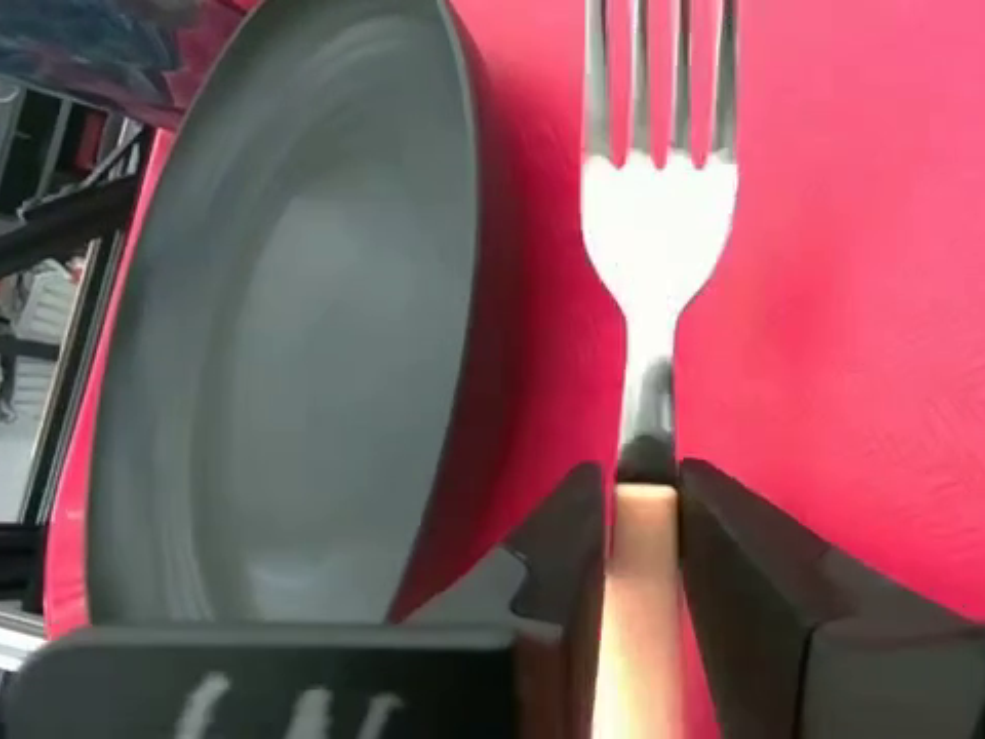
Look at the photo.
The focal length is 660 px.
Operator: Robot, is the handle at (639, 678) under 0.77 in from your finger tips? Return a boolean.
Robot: false
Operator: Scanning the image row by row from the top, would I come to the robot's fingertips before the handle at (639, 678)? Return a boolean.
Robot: true
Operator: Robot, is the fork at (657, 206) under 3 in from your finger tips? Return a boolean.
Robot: true
